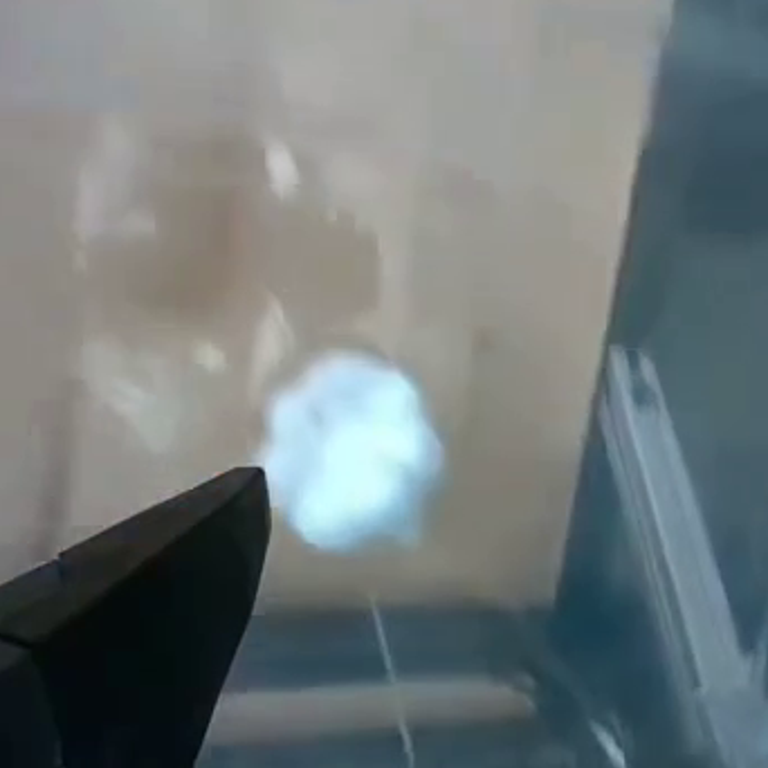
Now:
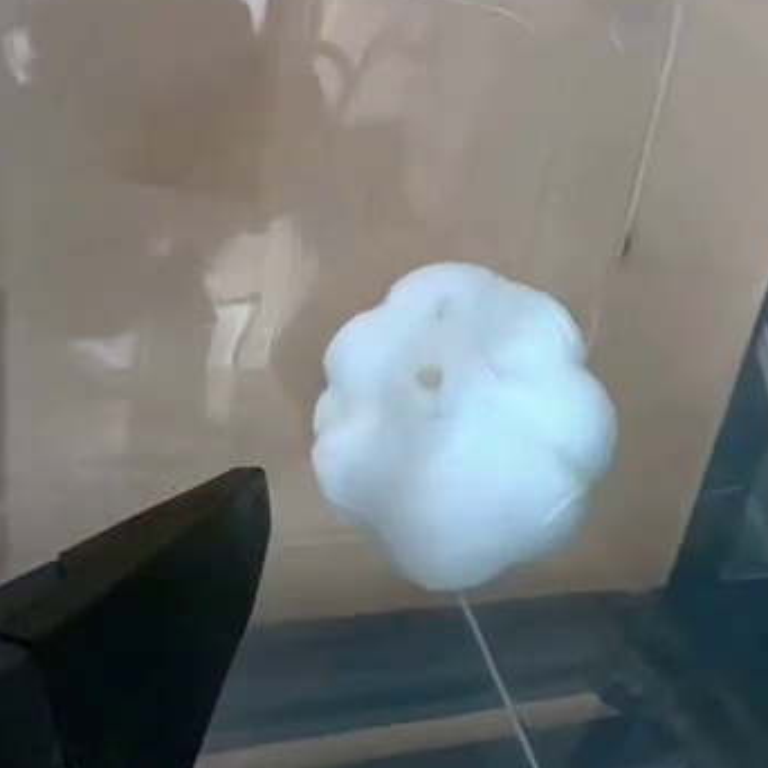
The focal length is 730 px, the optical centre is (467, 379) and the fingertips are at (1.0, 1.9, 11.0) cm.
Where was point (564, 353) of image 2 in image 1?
[406, 405]
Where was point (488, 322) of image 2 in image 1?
[351, 388]
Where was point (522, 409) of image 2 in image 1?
[376, 440]
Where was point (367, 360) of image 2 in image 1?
[286, 412]
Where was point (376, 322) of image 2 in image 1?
[293, 389]
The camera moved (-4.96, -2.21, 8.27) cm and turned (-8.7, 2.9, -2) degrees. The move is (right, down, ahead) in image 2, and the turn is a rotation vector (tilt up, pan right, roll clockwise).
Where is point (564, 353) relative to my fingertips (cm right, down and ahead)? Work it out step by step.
In image 1: (406, 405)
Lens distortion: small
With the camera's turn undone = (406, 405) rotated by (8.7, -2.9, 2) degrees = (369, 291)
Shift in x = 369 - 564 = -195 px
Pixels from centre = 369 - 467 = -98 px
Depth = (focal length * move right - pixels from centre * move ahead) / shift = (730 * (-4.96) - (-98) * 8.27) / (-195) = (-3620.8 - (-810.46)) / (-195) = -2810.34 / (-195) = 14.4 cm
Right of the camera = (x - centre x) * depth / focal length = (564 - 467) * 14.4 / 730 = 1.9 cm
Down from the camera = (y - centre y) * depth / focal length = (353 - 379) * 14.4 / 730 = -0.5 cm
Offset = (right, down, depth) - fingertips = (1.9, -0.5, 14.4) - (1.0, 1.9, 11.0) = (0.9, -2.4, 3.4) cm
Would the fingertips close on that exact spot? no
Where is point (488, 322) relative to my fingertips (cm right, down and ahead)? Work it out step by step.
In image 1: (351, 388)
Lens distortion: small
With the camera's turn undone = (351, 388) rotated by (8.7, -2.9, 2) degrees = (313, 271)
Shift in x = 313 - 488 = -175 px
Pixels from centre = 313 - 467 = -154 px
Depth = (focal length * move right - pixels from centre * move ahead) / shift = (730 * (-4.96) - (-154) * 8.27) / (-175) = (-3620.8 - (-1273.58)) / (-175) = -2347.22 / (-175) = 13.4 cm
Right of the camera = (x - centre x) * depth / focal length = (488 - 467) * 13.4 / 730 = 0.4 cm
Down from the camera = (y - centre y) * depth / focal length = (322 - 379) * 13.4 / 730 = -1.0 cm
Offset = (right, down, depth) - fingertips = (0.4, -1.0, 13.4) - (1.0, 1.9, 11.0) = (-0.6, -2.9, 2.4) cm
Would the fingertips close on that exact spot? no
